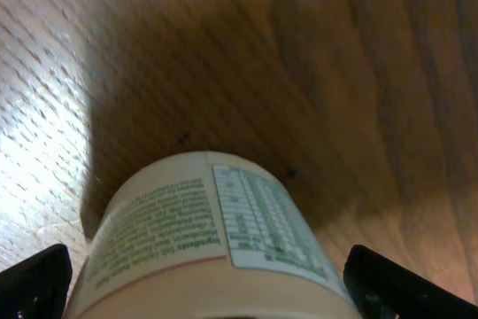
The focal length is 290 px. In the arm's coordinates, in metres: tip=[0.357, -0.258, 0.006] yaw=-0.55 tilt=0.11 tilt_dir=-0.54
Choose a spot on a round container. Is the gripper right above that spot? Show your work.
Round container: at (207, 252)
Going straight down, the gripper lands at: (198, 232)
Gap right in the image ≈ -0.002 m
Gap up in the image ≈ 0.029 m, after correcting for the viewing angle (in raw pixels, the point is below the landing spot)
Image right, in the arm's axes = (cos(yaw), sin(yaw)) = (cos(-0.55), sin(-0.55)) = (0.853, -0.523)
Image up, in the arm's axes = (-sin(yaw), cos(yaw)) = (0.523, 0.853)
Move = gap right * image right + gap up * image up = -0.002 * (0.853, -0.523) + 0.029 * (0.523, 0.853) = (0.013, 0.026) m
New position = tip + move = (0.357, -0.258) + (0.013, 0.026) = (0.370, -0.232) m
Length of the move = sqrt(0.013^2 + 0.026^2) = 0.029 m
Lined up (within 0.02 m)? 0.029 >= 0.02, so no
